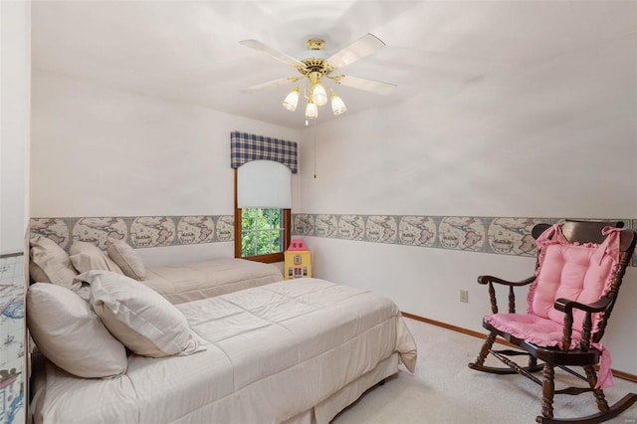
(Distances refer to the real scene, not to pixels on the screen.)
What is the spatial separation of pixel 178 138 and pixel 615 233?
13.2 ft

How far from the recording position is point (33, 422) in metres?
1.02

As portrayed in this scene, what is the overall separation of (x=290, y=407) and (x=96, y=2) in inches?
101

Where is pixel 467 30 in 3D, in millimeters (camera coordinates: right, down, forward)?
(1033, -1261, 2098)

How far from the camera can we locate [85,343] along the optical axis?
1.14 metres

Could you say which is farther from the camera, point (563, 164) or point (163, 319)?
point (563, 164)

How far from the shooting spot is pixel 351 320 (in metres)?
1.85

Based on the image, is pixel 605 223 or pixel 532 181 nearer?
pixel 605 223

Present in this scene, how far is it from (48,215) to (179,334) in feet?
7.81

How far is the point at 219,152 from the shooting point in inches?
153

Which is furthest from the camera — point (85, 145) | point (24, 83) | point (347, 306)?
point (85, 145)

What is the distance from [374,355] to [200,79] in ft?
9.26

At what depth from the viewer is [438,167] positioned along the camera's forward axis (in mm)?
3244

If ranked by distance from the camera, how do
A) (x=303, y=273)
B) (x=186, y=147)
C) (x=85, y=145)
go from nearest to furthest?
1. (x=85, y=145)
2. (x=186, y=147)
3. (x=303, y=273)

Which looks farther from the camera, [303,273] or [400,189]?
[303,273]

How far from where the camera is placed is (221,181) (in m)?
3.93

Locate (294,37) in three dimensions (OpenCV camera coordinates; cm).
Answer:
(-17, -124, 215)

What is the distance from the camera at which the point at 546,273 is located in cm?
229

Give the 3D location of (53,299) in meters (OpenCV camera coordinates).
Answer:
(-0.99, 0.32, 1.12)

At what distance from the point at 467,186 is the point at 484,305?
1.17m

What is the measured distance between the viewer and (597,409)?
1.88m

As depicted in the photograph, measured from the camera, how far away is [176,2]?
1.83 meters

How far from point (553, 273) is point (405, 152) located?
1.85m
